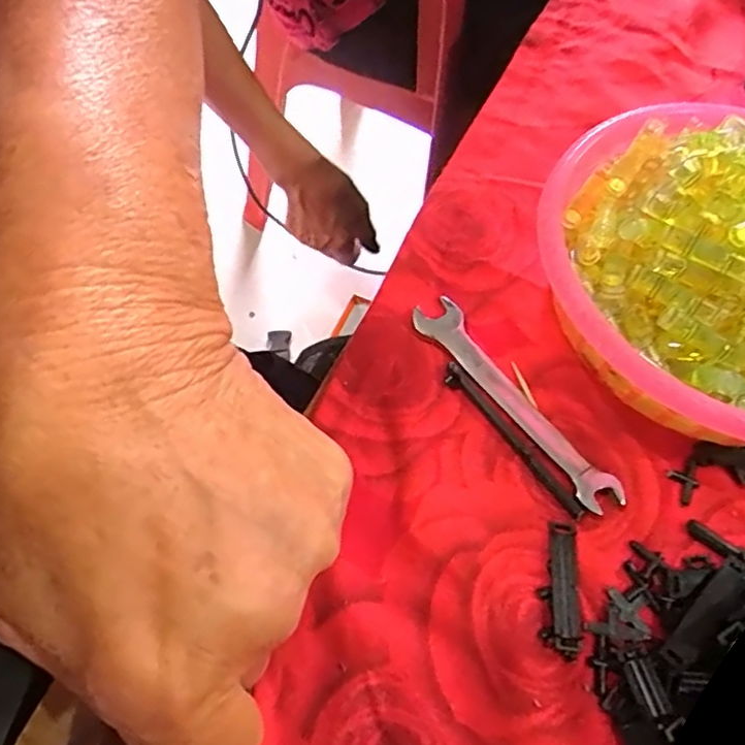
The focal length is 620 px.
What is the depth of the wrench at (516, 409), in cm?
26.5
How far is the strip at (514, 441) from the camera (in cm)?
25.9
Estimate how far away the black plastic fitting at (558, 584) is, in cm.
23.2
